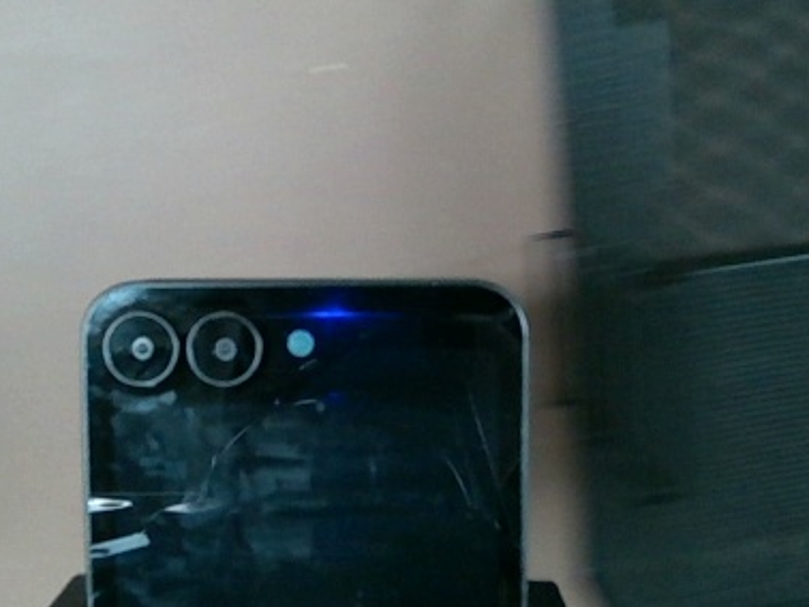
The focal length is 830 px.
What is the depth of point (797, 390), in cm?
43.6
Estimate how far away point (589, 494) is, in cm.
43.8
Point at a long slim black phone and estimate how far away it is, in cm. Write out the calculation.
Location: (307, 447)
Edge pixels: (90, 528), (521, 528)
Size in the image = 521 - 90 = 431 px
True size ~ 7.3 cm
Depth = focal length * true size / size in the image = 830 * 7.3 / 431 = 14.1 cm
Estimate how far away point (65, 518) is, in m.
0.427
